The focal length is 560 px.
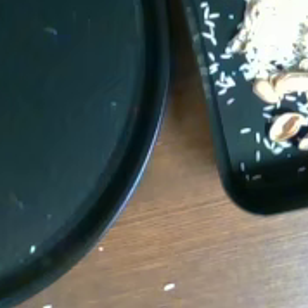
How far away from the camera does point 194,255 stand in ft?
1.207

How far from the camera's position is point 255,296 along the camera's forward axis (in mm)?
369

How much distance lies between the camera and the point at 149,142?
34.0 centimetres

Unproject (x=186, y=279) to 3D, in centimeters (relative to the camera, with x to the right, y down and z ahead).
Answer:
(2.1, 8.0, 37.0)

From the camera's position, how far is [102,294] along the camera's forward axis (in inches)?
14.71

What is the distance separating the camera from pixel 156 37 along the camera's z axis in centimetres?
33.9

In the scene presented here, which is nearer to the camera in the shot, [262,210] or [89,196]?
[262,210]

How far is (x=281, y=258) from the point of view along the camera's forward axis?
0.366 meters

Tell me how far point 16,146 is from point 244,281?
170 mm

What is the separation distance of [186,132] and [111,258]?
0.312ft

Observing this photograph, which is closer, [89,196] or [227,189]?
[227,189]

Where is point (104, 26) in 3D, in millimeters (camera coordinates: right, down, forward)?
(-31, -80, 348)

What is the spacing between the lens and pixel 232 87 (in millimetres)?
350

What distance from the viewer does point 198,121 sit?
0.357 meters

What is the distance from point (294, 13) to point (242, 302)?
0.186m

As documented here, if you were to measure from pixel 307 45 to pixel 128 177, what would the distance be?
13.6 cm

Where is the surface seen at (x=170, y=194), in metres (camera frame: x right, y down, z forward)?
(0.011, 0.025, 0.364)

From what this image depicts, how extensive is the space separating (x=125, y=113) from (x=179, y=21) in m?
0.067

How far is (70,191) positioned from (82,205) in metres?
0.012

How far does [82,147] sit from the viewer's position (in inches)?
14.08
